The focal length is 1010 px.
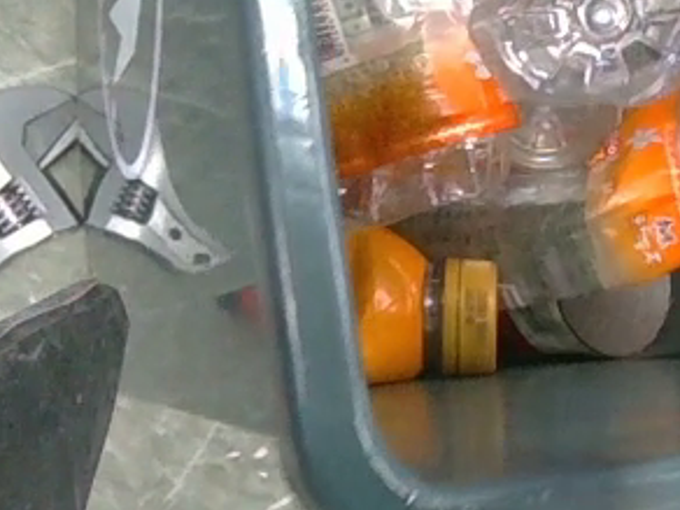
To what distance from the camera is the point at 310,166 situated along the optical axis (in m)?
0.144

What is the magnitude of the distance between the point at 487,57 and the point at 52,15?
0.294 m

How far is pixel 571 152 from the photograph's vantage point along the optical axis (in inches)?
13.40

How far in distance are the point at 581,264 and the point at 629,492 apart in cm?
19.3

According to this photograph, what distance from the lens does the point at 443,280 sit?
13.36 inches

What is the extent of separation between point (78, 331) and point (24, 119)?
0.349 metres

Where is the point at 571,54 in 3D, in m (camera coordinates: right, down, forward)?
(0.056, -0.049, 0.237)

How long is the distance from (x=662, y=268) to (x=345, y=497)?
0.226 metres

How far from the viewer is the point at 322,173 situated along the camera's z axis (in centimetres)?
14.4

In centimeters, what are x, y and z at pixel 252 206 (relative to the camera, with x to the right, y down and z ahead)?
(-1.2, -0.7, 14.6)

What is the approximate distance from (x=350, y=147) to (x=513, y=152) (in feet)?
0.177

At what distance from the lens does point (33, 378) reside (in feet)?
0.400

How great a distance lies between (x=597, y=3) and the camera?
234 mm

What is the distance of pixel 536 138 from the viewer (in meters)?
0.333

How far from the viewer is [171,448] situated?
0.475 meters

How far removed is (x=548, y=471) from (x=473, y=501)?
1.7 centimetres

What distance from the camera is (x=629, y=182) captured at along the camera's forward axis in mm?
329

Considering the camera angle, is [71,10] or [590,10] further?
[71,10]

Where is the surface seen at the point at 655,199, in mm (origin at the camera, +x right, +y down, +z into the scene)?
(106, -19, 327)
